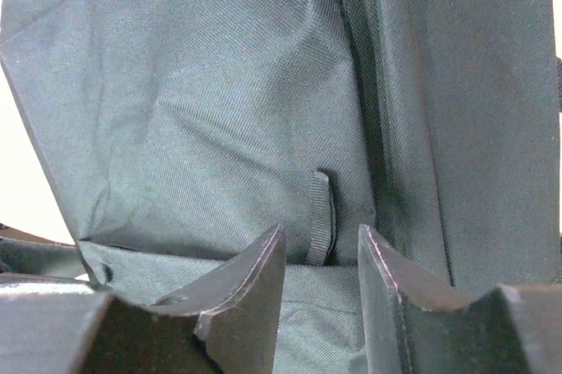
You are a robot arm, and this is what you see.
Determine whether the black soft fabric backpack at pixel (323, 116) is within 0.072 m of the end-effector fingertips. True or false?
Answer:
True.
